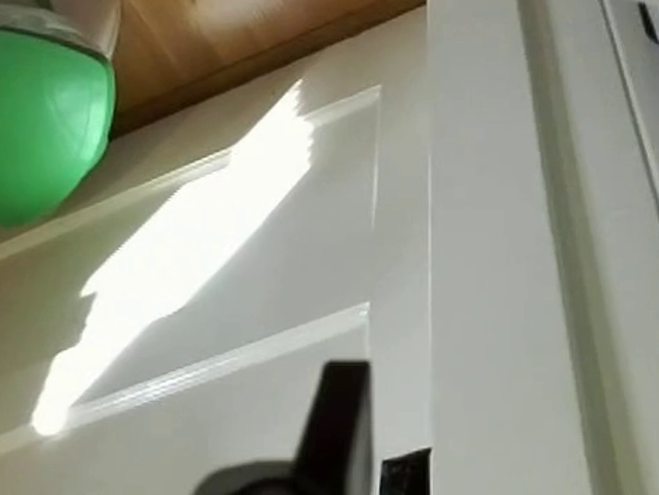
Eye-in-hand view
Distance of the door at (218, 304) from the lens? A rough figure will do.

Roughly 105 centimetres from the viewpoint.

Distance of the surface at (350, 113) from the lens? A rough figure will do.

Roughly 120 centimetres from the viewpoint.

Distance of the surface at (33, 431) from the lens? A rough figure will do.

Roughly 106 centimetres from the viewpoint.

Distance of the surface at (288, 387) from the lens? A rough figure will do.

Roughly 89 centimetres from the viewpoint.

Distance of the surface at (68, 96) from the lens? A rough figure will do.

Roughly 119 centimetres from the viewpoint.

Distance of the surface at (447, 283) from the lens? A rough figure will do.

Roughly 66 centimetres from the viewpoint.

